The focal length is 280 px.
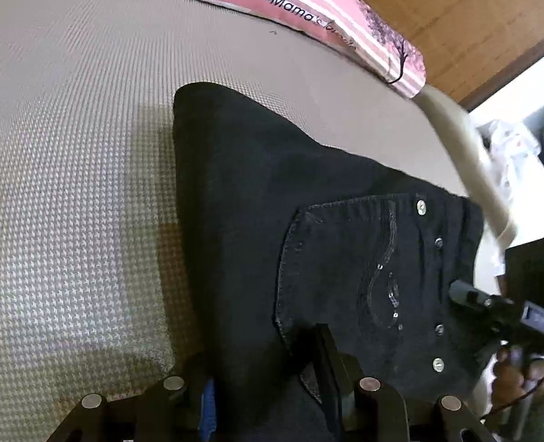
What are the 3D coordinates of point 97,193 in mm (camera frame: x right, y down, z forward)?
(-81, -15, 112)

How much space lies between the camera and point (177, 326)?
0.353ft

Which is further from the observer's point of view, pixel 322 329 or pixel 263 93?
pixel 263 93

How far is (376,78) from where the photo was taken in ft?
1.471

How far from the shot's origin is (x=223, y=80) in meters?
0.198

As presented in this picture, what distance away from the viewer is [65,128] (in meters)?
0.114

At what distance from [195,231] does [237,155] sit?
4.0 centimetres

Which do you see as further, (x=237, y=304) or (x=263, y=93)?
(x=263, y=93)

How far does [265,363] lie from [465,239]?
0.199 meters

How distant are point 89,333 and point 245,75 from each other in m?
0.219

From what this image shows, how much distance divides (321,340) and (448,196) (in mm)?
167

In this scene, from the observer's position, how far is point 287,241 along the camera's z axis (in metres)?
0.127

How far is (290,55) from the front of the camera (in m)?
0.288

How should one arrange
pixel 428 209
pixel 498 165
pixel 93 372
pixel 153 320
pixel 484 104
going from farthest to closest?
pixel 498 165, pixel 484 104, pixel 428 209, pixel 153 320, pixel 93 372

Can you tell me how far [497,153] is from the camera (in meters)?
0.772

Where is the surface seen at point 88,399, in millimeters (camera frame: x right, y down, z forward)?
(-57, 52, 58)

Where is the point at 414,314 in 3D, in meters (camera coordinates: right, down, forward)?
(0.094, 0.059, 0.157)

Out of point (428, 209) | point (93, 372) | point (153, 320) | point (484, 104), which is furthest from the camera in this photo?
point (484, 104)

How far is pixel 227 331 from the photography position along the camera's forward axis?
99 mm

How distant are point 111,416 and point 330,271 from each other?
114 mm

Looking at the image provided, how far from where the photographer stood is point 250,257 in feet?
0.374

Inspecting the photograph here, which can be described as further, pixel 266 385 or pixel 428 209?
pixel 428 209

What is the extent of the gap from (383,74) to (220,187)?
1.501ft
